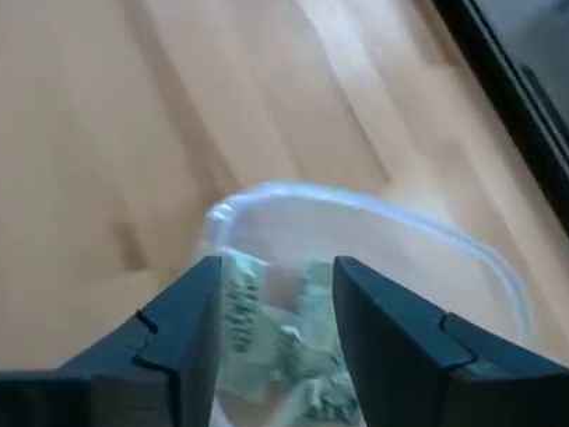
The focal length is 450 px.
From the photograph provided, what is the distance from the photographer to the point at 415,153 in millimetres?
278

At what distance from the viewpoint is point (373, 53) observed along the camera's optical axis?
0.964 feet

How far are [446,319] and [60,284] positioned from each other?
0.137m

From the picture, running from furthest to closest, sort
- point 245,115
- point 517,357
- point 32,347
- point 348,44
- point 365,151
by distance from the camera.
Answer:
1. point 348,44
2. point 365,151
3. point 245,115
4. point 32,347
5. point 517,357

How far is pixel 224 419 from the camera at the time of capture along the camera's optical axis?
16.7cm

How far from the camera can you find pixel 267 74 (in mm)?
246

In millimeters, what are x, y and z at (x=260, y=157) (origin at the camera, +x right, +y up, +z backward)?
(-12, 28, -224)

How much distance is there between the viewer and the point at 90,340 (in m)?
0.159

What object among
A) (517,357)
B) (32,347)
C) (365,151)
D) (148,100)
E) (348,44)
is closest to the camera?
(517,357)

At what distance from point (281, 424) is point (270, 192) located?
0.091 meters

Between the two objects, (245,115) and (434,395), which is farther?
(245,115)

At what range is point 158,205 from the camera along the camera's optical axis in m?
0.190

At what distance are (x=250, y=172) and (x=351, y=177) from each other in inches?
2.33

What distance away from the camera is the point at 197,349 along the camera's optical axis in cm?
7.2

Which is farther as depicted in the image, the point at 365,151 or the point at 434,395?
the point at 365,151

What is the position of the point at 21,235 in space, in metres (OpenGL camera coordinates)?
(-0.097, -0.008, -0.160)

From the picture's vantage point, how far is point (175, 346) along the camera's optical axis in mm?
64

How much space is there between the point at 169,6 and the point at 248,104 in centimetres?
6.7

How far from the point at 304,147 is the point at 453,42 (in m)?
0.178

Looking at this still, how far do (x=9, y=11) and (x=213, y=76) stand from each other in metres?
0.096

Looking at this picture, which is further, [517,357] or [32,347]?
[32,347]

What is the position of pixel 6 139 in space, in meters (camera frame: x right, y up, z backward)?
(-0.110, 0.029, -0.169)

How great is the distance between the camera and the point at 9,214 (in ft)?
0.527
